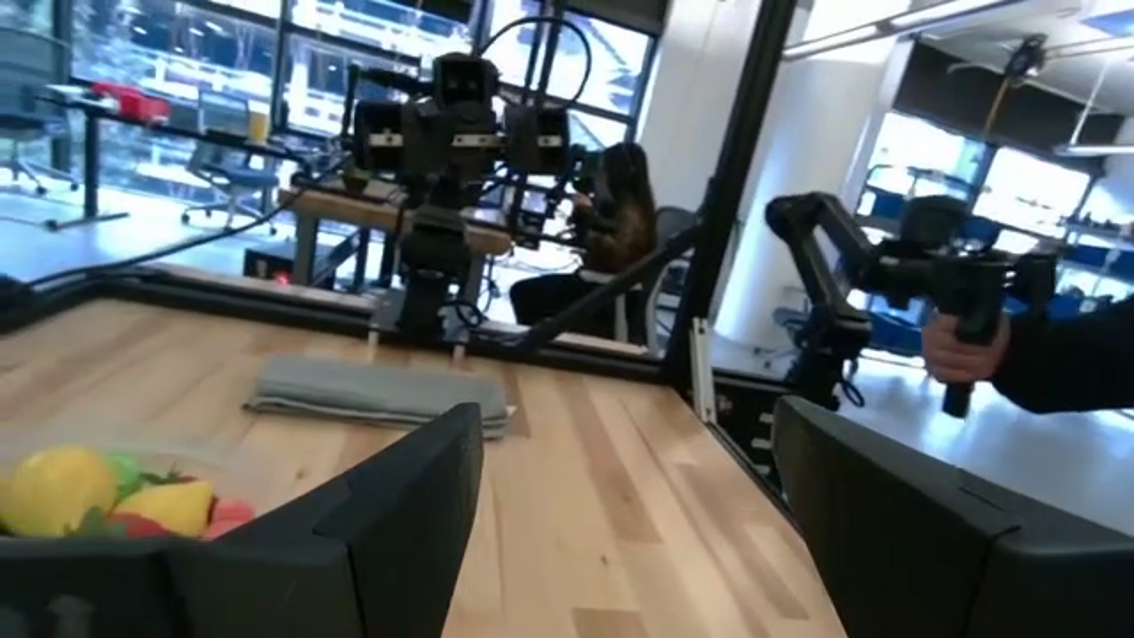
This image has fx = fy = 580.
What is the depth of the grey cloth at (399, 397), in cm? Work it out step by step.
Actual size: about 23.2 cm
Edges: (257, 380), (507, 410)
Size in the image = sqrt((507 - 257)^2 + (410 - 380)^2) = 252 px
Depth = focal length * actual size / size in the image = 580 * 23.2 / 252 = 53.4 cm
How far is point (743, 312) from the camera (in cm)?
479.8
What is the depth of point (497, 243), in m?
1.880
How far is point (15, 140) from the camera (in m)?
3.422
